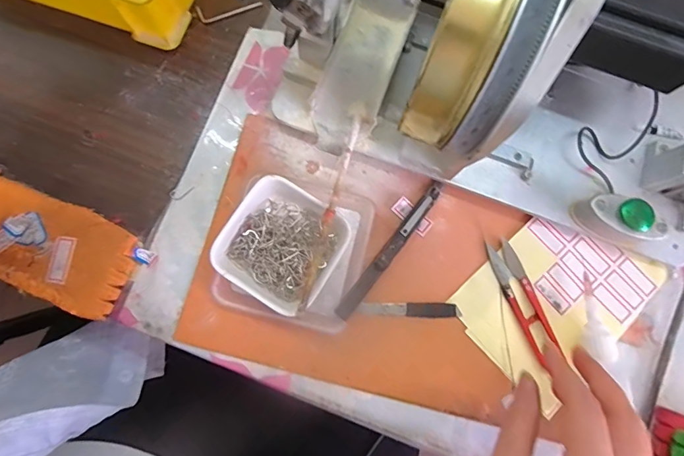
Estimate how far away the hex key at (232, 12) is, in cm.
39.1
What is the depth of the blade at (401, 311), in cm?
32.4
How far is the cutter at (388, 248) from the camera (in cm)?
33.0
